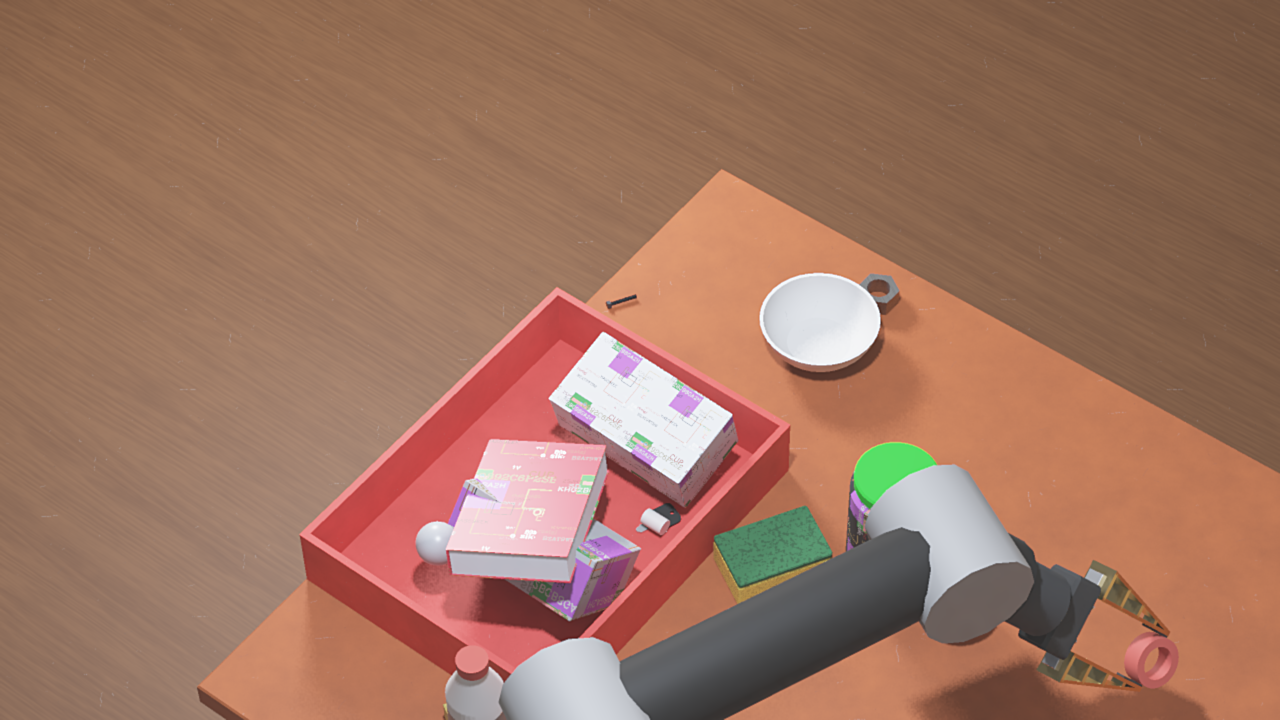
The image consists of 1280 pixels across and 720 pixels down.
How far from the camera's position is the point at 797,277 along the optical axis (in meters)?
3.285

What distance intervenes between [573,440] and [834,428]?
26.9 cm

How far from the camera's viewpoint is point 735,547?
3.070m

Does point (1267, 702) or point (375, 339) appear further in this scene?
point (375, 339)

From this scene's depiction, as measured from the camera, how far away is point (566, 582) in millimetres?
2959

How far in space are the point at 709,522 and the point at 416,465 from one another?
312 mm

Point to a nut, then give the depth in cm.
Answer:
[883, 287], 331.9 cm

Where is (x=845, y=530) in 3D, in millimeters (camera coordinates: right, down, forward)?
(206, 171, 3126)

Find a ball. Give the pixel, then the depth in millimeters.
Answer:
(434, 543), 3010 millimeters

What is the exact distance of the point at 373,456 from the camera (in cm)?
397.9

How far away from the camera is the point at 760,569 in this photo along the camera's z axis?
10.015ft

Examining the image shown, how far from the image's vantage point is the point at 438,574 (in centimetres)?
309.5

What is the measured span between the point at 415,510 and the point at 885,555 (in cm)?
65.3

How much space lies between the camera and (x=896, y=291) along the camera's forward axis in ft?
10.826

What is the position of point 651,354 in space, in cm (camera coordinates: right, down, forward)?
(1.2, -0.6, 318.7)

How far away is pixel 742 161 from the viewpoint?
4.299m

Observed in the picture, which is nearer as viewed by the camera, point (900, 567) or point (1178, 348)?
point (900, 567)

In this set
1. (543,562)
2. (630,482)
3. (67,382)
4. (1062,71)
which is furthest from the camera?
(1062,71)

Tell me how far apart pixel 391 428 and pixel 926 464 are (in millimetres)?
1177
